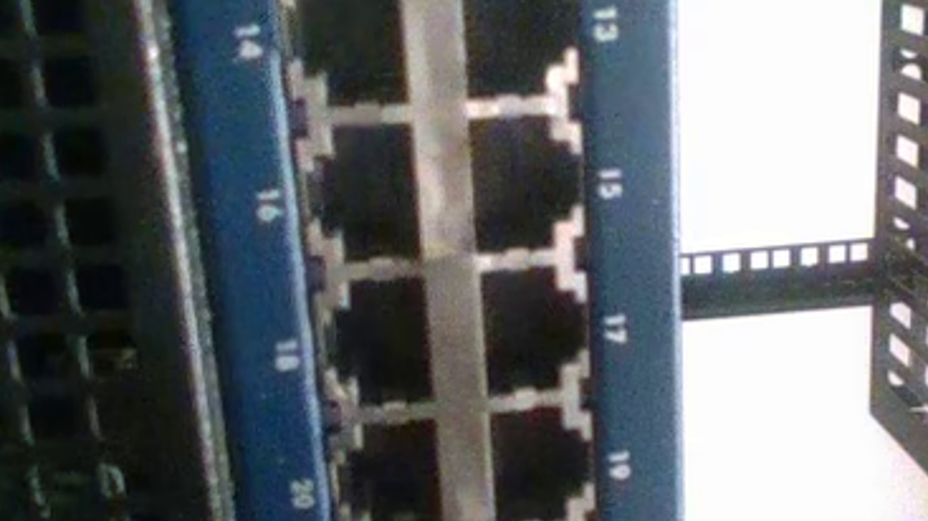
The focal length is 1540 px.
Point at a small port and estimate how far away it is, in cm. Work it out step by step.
Location: (539, 461)
Edge pixels: (538, 411), (543, 519)
Size in the image = sqrt((543 - 538)^2 + (519 - 411)^2) = 108 px
Physical size ≈ 1.1 cm
Distance = focal length * physical size / size in the image = 1540 * 1.1 / 108 = 15.7 cm
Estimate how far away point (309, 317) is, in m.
0.14
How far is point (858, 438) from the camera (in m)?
3.33
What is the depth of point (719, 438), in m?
3.24
